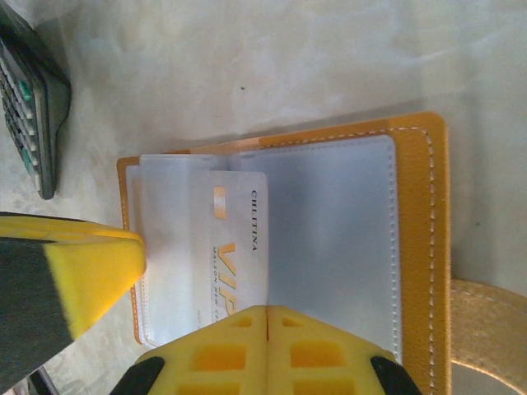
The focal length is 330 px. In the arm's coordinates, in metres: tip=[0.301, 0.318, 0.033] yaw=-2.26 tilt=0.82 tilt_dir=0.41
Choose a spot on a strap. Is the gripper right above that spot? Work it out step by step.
Strap: at (489, 314)
Where the gripper would land: (293, 308)
Error right in the image ~ 0.049 m
Error up in the image ~ 0.011 m
Image right, in the arm's axes = (cos(yaw), sin(yaw)) = (cos(-2.26), sin(-2.26)) = (-0.636, -0.772)
Image up, in the arm's axes = (-sin(yaw), cos(yaw)) = (0.772, -0.636)
Move = error right * image right + error up * image up = 0.049 * (-0.636, -0.772) + 0.011 * (0.772, -0.636) = (-0.023, -0.045) m
Goal = tip + move = (0.301, 0.318) + (-0.023, -0.045) = (0.278, 0.273) m
Length of the move = sqrt((-0.023)**2 + (-0.045)**2) = 0.051 m
Lined up (within 0.02 m)? 0.051 >= 0.02, so no
